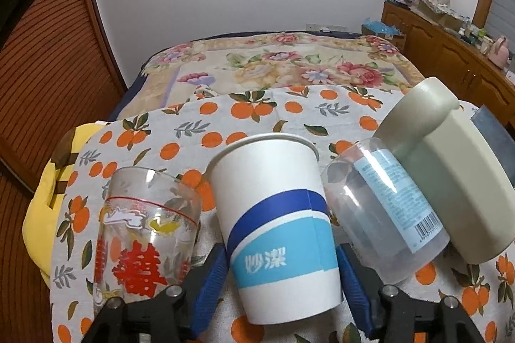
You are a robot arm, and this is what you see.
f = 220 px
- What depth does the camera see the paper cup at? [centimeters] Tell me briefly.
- Roughly 9.9 cm from the viewpoint.
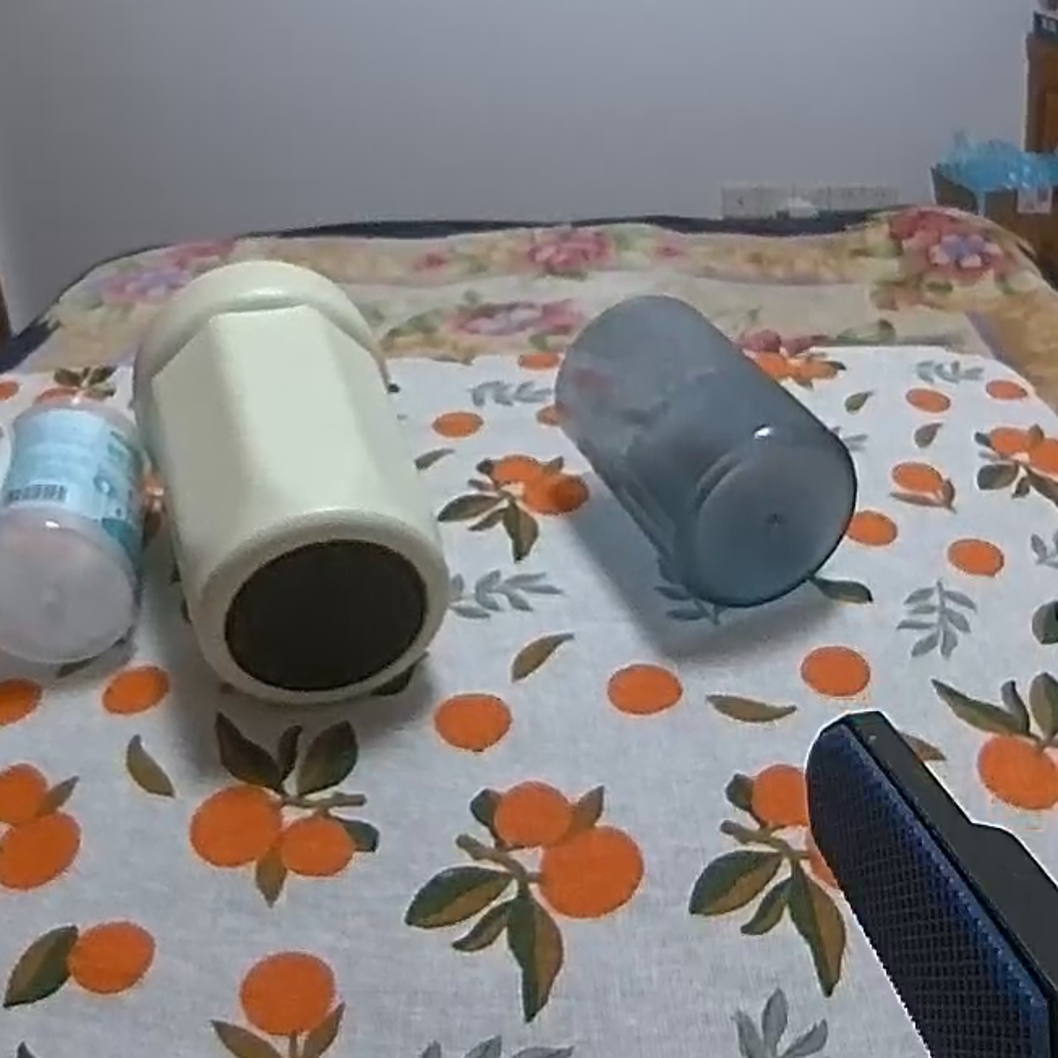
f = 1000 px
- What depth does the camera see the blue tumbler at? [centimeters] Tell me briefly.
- Roughly 26.8 cm from the viewpoint.
